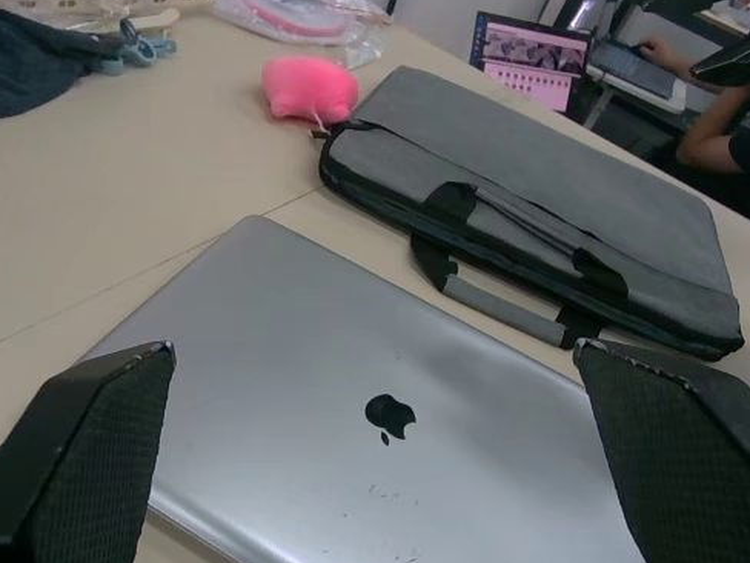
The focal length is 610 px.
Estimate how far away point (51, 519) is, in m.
0.061
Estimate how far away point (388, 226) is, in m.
0.486
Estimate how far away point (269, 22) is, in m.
0.719
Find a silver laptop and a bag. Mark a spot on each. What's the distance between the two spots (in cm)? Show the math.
Silver laptop: at (404, 473), depth ~ 32.3 cm
Bag: at (494, 191), depth ~ 49.8 cm
Gap across the image ~ 20.8 cm
Depth gap = 49.8 - 32.3 = 17.5 cm
Total distance = sqrt(gap across the image**2 + depth gap**2) = sqrt(20.8**2 + 17.5**2) = 27.2 cm
